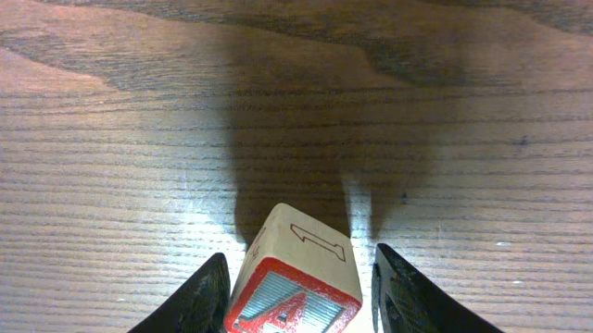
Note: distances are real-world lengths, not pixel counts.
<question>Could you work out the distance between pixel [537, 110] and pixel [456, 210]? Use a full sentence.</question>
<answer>Measured in 3D, the distance from pixel [537, 110] to pixel [456, 210] is 3.8 centimeters.</answer>
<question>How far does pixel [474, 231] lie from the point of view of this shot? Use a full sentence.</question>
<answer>Pixel [474, 231] is at a depth of 10.1 centimeters.</answer>
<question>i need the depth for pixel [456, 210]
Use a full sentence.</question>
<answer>Relative to the camera, pixel [456, 210] sits at a depth of 9.9 centimeters.</answer>
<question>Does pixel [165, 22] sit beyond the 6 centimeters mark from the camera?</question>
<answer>yes</answer>
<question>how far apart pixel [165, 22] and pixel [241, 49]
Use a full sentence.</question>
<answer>Measured point to point, pixel [165, 22] and pixel [241, 49] are 2.3 centimeters apart.</answer>
